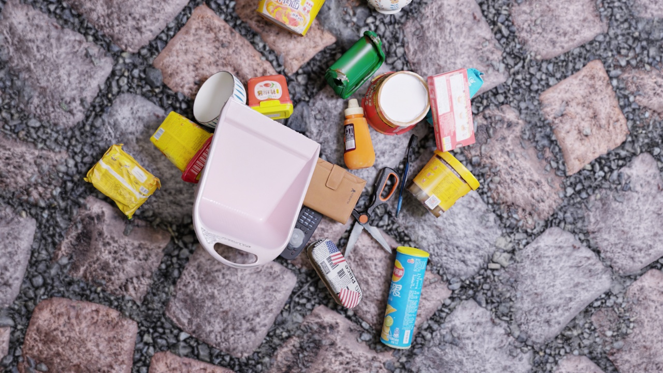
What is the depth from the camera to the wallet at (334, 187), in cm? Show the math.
Edge pixels: (310, 180), (356, 203)
Actual size across the view ≈ 10.9 cm
Size in the image = √((356 - 310)² + (203 - 180)²) = 51 px
Focal length ≈ 480 px
Depth = focal length × actual size / size in the image = 480 × 10.9 / 51 = 102.6 cm
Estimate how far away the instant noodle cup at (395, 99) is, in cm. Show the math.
Edge pixels: (361, 103), (429, 103)
Actual size across the view ≈ 14.3 cm
Size in the image = 429 - 361 = 68 px
Depth = focal length × actual size / size in the image = 480 × 14.3 / 68 = 100.9 cm
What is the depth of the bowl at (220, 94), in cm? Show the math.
Edge pixels: (194, 116), (240, 80)
Actual size across the view ≈ 11.8 cm
Size in the image = √((240 - 194)² + (116 - 80)²) = 58 px
Depth = focal length × actual size / size in the image = 480 × 11.8 / 58 = 97.7 cm
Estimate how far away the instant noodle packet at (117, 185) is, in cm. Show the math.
Edge pixels: (99, 159), (144, 202)
Actual size across the view ≈ 12.8 cm
Size in the image = √((144 - 99)² + (202 - 159)²) = 62 px
Depth = focal length × actual size / size in the image = 480 × 12.8 / 62 = 99.1 cm
